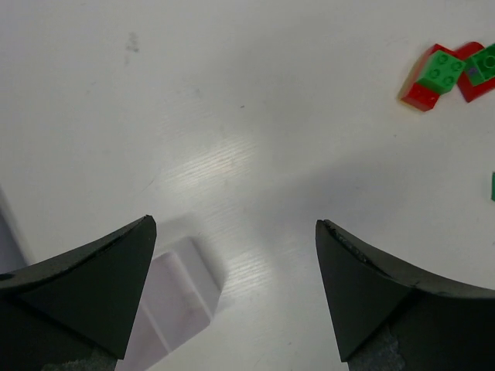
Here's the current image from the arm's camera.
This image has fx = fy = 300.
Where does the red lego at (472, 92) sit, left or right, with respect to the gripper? right
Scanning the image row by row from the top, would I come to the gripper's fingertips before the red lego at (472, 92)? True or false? false
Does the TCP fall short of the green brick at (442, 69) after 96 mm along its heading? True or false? true
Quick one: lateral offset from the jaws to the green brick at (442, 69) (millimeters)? 204 mm right
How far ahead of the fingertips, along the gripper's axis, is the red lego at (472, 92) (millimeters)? 226 mm
